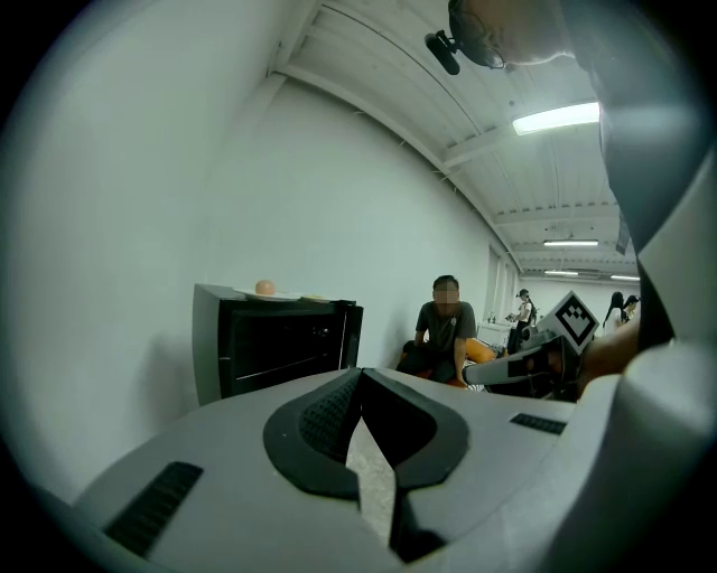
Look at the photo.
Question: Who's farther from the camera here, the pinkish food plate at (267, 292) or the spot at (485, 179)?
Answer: spot at (485, 179)

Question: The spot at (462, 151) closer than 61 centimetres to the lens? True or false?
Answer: false

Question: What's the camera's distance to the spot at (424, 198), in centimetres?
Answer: 177.9

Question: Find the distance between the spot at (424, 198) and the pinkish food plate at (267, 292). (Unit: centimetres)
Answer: 201.3

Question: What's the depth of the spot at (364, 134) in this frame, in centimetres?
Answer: 129.4

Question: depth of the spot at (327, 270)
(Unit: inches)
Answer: 46.7

